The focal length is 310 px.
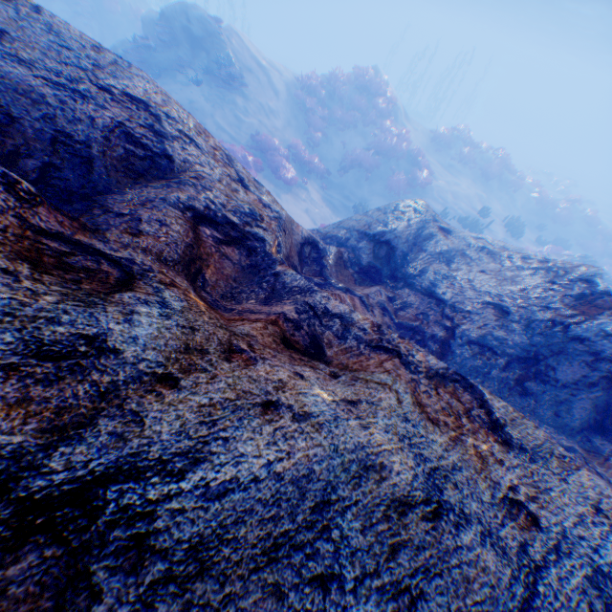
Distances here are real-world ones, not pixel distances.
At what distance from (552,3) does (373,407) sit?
149ft

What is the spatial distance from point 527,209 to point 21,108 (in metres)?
27.5

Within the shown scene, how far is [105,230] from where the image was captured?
6.98ft

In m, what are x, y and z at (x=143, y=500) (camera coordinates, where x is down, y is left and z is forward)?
(0.71, 0.59, 1.12)

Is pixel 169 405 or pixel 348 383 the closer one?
pixel 169 405

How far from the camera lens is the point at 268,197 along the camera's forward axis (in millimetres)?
4090

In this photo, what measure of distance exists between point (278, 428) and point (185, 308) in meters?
0.92

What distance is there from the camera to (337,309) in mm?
3178

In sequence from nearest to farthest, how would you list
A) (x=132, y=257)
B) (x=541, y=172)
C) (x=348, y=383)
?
(x=132, y=257) → (x=348, y=383) → (x=541, y=172)

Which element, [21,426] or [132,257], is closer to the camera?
[21,426]

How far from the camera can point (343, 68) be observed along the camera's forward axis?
63.9m

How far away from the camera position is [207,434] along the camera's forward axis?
4.50 ft

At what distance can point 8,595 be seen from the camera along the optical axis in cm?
92

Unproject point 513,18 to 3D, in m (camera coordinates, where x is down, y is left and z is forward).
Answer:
(-37.74, -27.31, 40.19)

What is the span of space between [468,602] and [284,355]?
61.5 inches

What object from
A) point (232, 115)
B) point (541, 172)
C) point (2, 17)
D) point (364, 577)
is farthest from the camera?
point (541, 172)

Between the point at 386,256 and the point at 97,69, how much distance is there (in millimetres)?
5066

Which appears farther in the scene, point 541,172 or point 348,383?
point 541,172

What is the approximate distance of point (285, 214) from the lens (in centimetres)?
387

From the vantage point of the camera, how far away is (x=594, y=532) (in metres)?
1.76

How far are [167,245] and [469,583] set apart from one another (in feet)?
8.84

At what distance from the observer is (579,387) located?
400cm

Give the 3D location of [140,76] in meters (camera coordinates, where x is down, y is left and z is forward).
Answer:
(-2.28, 1.65, 3.05)
